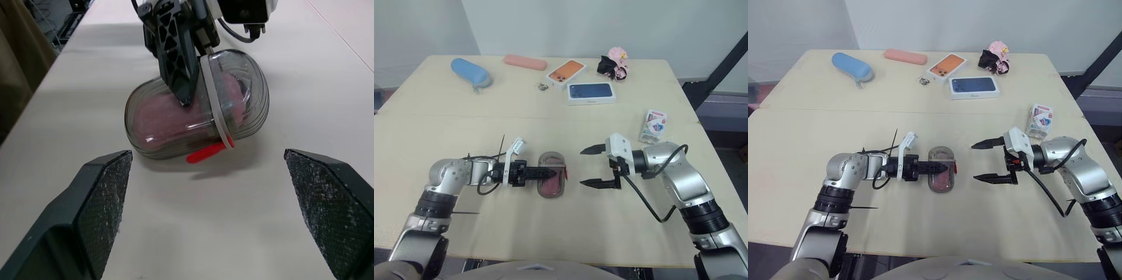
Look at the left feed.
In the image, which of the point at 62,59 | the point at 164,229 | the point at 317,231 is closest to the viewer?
the point at 317,231

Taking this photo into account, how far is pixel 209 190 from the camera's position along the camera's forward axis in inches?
6.67

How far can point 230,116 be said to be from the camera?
15.4 cm

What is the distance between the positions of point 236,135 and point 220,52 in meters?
0.068

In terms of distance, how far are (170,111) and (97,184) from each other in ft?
0.346

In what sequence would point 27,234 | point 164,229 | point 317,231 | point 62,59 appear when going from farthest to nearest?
1. point 62,59
2. point 164,229
3. point 317,231
4. point 27,234

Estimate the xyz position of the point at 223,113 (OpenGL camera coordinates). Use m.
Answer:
(0.023, 0.018, -0.153)

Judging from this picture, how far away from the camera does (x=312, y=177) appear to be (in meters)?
0.082

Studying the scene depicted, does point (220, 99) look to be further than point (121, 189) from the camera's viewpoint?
Yes

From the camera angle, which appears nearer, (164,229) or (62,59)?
(164,229)

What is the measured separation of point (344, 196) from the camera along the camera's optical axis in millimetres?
65

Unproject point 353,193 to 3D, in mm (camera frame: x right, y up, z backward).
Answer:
(46, -15, -63)

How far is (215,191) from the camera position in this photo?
168 millimetres

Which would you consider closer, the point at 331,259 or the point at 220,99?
the point at 331,259

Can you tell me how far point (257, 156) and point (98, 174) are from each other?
0.458 ft

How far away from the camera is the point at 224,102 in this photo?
15.5 centimetres

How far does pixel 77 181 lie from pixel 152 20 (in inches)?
5.93

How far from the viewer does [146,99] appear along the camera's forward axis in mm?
179

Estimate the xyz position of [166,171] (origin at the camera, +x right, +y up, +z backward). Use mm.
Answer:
(-18, -24, -182)

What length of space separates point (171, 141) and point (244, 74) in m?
0.071

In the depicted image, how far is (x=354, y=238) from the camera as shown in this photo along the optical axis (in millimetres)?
61

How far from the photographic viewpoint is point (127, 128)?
178mm
